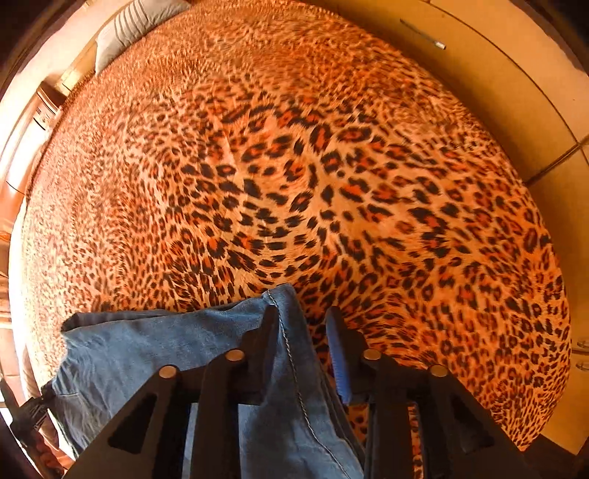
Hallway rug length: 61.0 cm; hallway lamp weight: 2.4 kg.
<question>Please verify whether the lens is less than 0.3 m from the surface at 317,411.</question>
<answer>yes</answer>
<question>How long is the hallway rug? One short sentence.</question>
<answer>The hallway rug is 61.0 cm long.</answer>
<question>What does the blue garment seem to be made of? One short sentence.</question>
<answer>It seems to be made of denim.</answer>
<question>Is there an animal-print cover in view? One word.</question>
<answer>Yes</answer>
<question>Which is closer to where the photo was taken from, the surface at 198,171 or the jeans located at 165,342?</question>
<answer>The jeans located at 165,342 is closer to the camera.</answer>
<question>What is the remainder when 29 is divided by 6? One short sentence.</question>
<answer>The remainder is 5.</answer>
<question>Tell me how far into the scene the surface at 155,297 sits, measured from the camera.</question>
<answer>Depth: 0.186 m.</answer>
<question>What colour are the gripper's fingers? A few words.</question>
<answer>Black</answer>
